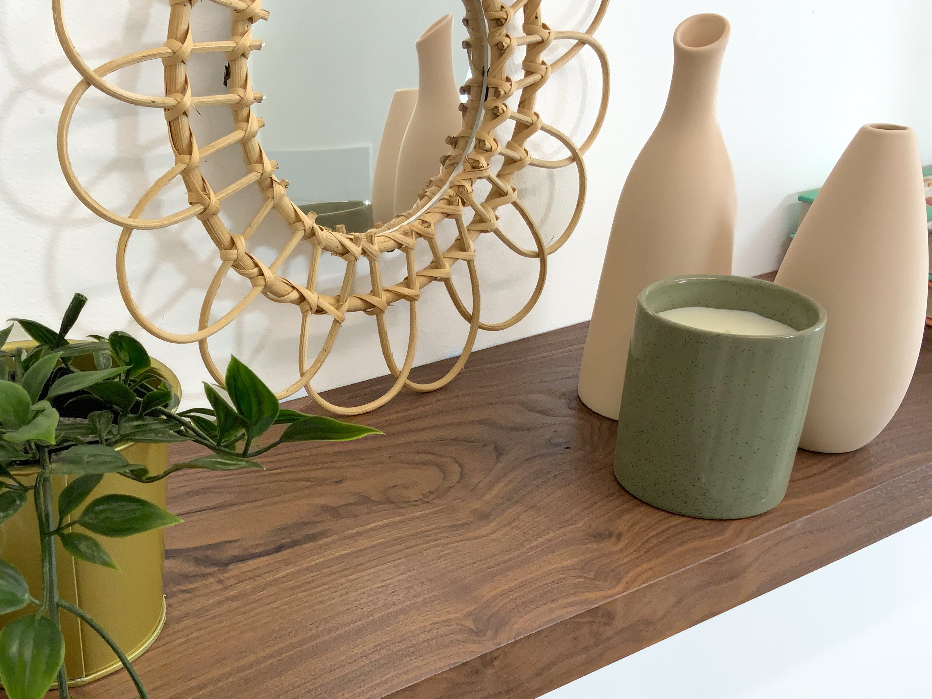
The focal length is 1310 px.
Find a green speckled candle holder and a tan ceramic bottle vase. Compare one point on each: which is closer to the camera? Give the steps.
Green speckled candle holder: pixel (715, 398), depth ≈ 58.7 cm
Tan ceramic bottle vase: pixel (667, 209), depth ≈ 65.2 cm
Comparison: 58.7 < 65.2
Closer to the camera: green speckled candle holder
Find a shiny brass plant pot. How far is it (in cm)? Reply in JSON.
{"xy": [73, 576], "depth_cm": 48.2}
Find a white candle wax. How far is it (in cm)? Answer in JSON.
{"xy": [727, 321], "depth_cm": 61.6}
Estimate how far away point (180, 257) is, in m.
0.622
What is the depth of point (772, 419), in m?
0.590
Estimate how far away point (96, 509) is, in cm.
39.3
